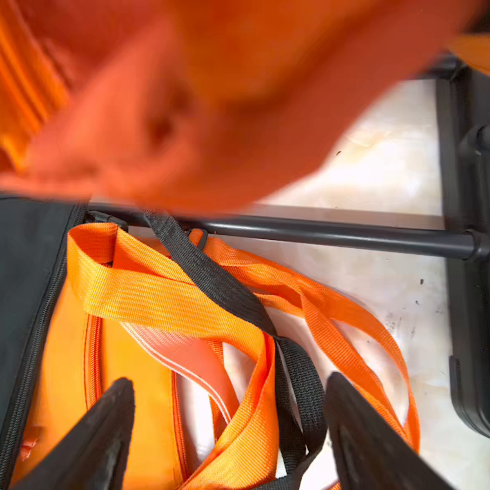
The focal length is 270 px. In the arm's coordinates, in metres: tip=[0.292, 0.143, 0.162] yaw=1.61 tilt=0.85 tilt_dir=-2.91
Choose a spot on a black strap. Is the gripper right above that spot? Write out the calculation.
Black strap: at (219, 284)
Going straight down, the gripper lands at: (268, 371)
Offset right in the picture ≈ -0.037 m
Offset up in the picture ≈ 0.057 m
Picture right, in the arm's axes = (cos(yaw), sin(yaw)) = (cos(1.61), sin(1.61)) = (-0.039, 0.999)
Picture up, in the arm's axes = (-sin(yaw), cos(yaw)) = (-0.999, -0.039)
Move = offset right × picture right + offset up × picture up = -0.037 × (-0.039, 0.999) + 0.057 × (-0.999, -0.039) = (-0.056, -0.039) m
New position = tip + move = (0.292, 0.143) + (-0.056, -0.039) = (0.236, 0.104) m
Length of the move = √((-0.056)² + (-0.039)²) = 0.068 m
Lined up (within 0.02 m)? 0.068 ≥ 0.02, so no
